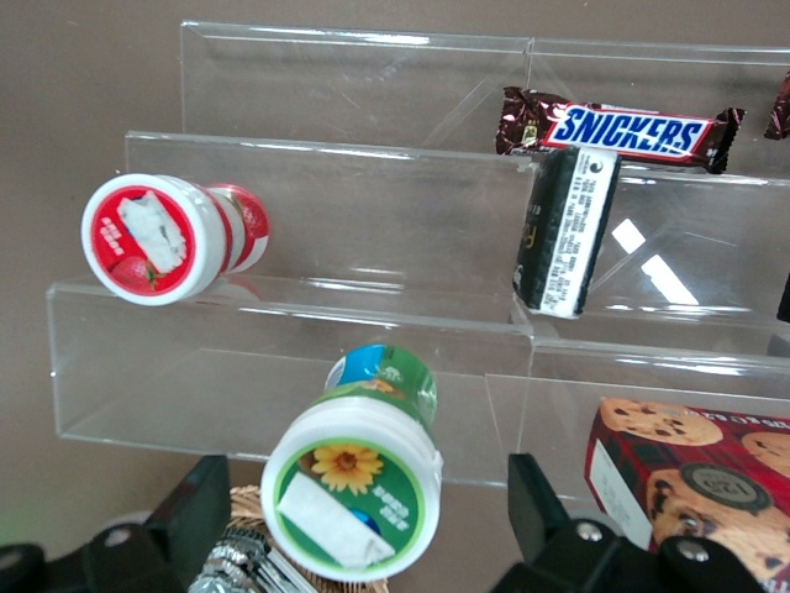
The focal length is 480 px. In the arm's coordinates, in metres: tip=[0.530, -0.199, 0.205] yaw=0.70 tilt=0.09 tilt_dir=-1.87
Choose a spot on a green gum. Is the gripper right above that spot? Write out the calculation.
Green gum: pixel (357, 500)
Going straight down, the gripper lands at: (370, 460)
Offset right in the image ~ -0.002 m
Offset up in the image ~ -0.004 m
Image right, in the arm's axes = (cos(yaw), sin(yaw)) = (cos(0.70), sin(0.70)) = (0.765, 0.644)
Image up, in the arm's axes = (-sin(yaw), cos(yaw)) = (-0.644, 0.765)
Move = offset right * image right + offset up * image up = -0.002 * (0.765, 0.644) + (-0.004) * (-0.644, 0.765) = (0.001, -0.004) m
New position = tip + move = (0.530, -0.199) + (0.001, -0.004) = (0.531, -0.203) m
Distance to move = sqrt(0.001**2 + (-0.004)**2) = 0.004 m
Lined up (within 0.02 m)? 0.004 < 0.02, so yes
